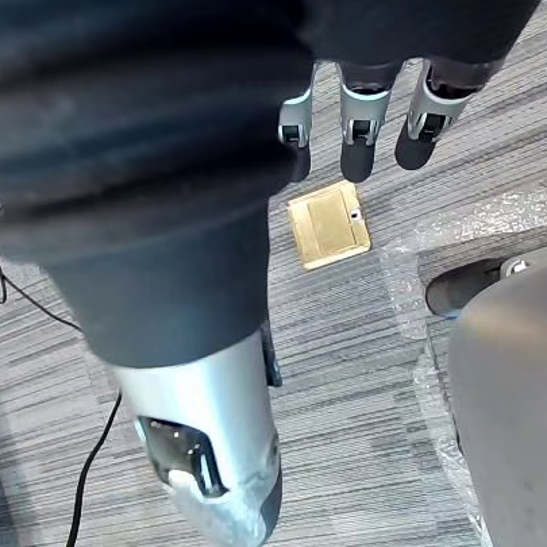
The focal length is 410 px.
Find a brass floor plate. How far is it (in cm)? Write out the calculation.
Pixel: (327, 227)
Opposite edges: (316, 191), (339, 259)
Apparent size = √((339 - 316)² + (259 - 191)²) = 72 px
Real size ≈ 10.9 cm
Distance = focal length × real size / apparent size = 410 × 10.9 / 72 = 62.1 cm
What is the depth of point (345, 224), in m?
0.605
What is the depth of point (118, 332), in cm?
6.5
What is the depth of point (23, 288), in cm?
80.1
